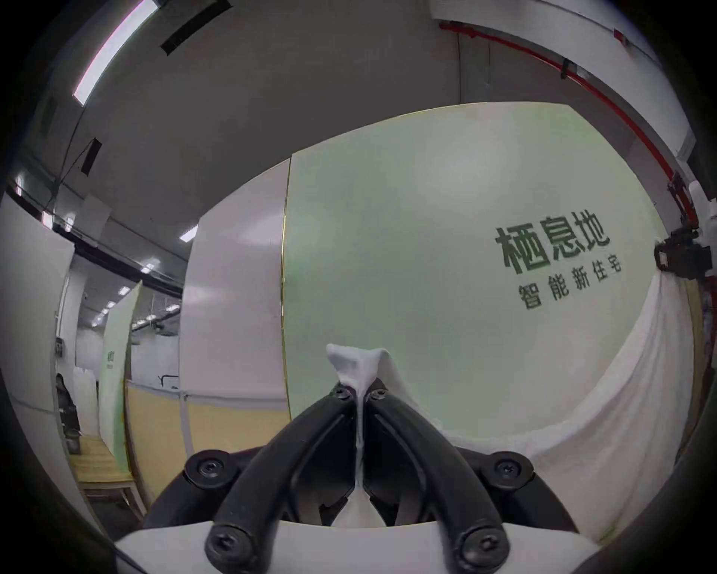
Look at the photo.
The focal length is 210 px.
Determine whether pixel (484,153) or pixel (455,377) is closer to the camera.
(A) pixel (484,153)
(B) pixel (455,377)
B
Determine whether pixel (422,323) or pixel (467,186) is closer to the camera.
(A) pixel (467,186)
(B) pixel (422,323)
B
Determine whether pixel (435,189) or pixel (465,407) is closer to the camera.
(A) pixel (435,189)
(B) pixel (465,407)
B
Say how far pixel (465,407) is from pixel (422,323).
(A) 146 millimeters
(B) 256 millimeters
A
Quick one: depth of pixel (319,369)?
(A) 340 millimeters
(B) 545 millimeters
(C) 212 millimeters
(D) 132 millimeters
A
